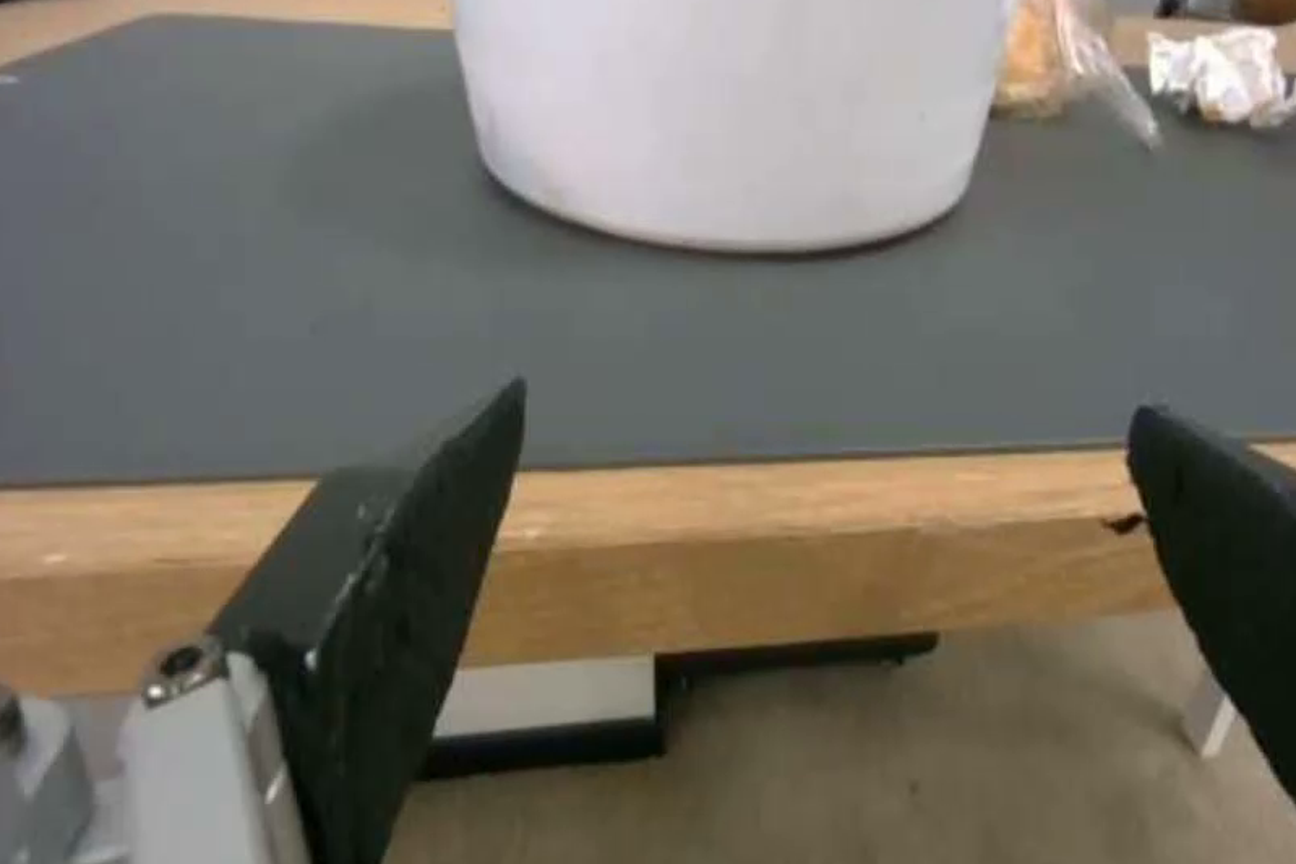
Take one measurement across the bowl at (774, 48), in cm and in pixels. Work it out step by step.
Physical span ≈ 16.9 cm
Endpoints: (458, 48), (1003, 48)
Span in pixels = 1003 - 458 = 545 px
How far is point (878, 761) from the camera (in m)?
1.113
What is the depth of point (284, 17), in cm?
46.6
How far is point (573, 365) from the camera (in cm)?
18.5
